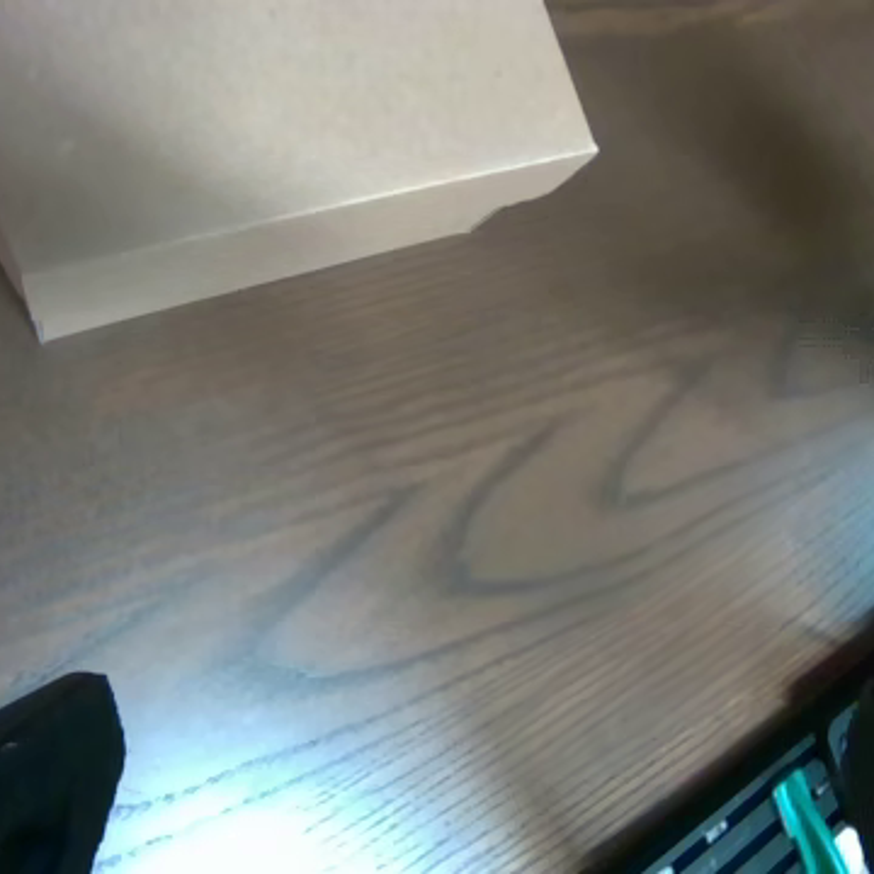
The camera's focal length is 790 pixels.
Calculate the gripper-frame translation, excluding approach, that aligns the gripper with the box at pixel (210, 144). Approximately 3 inches to the left and 2 inches up.
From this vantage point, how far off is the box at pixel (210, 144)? 9 inches from the camera.
